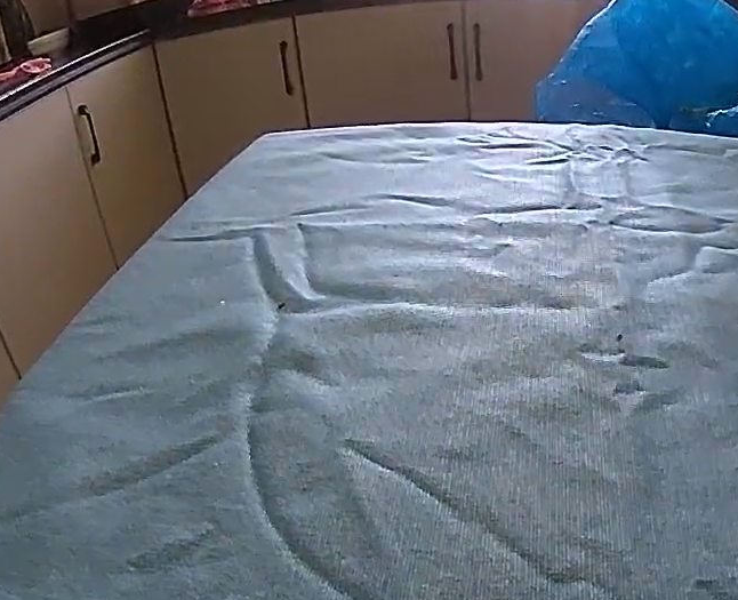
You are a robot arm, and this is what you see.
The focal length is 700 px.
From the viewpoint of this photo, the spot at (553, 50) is 142.8 cm away.
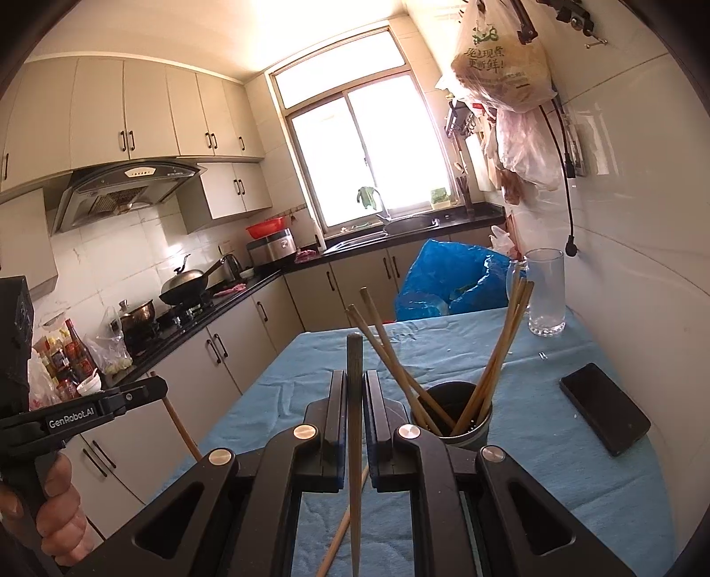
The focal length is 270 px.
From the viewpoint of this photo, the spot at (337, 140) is 192.8 cm away.
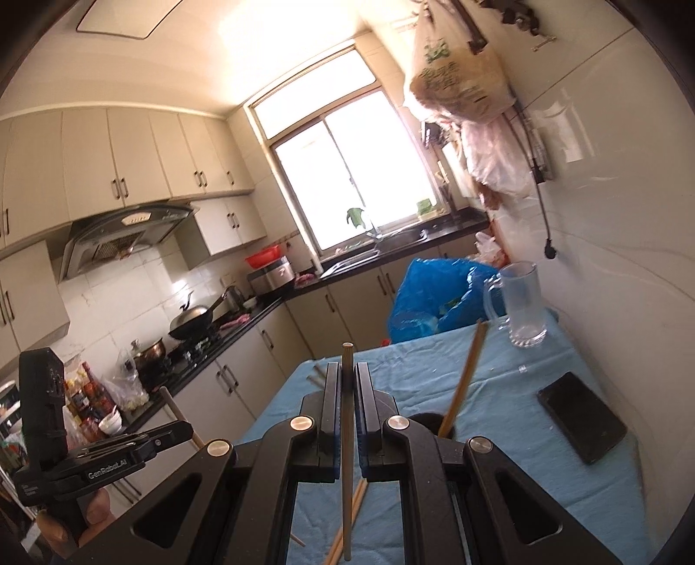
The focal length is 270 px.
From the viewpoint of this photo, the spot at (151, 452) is 13.3 cm away.
